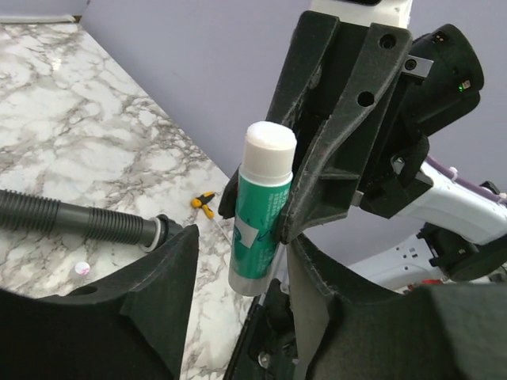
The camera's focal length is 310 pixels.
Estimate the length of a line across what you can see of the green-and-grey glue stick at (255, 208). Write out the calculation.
Actual size ≈ 1.6 cm
Edge pixels: (236, 204), (279, 213)
Apparent size = √((279 - 236)² + (213 - 204)²) = 44 px
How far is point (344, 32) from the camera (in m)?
0.17
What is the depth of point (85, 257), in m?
0.45
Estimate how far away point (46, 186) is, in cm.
46.5
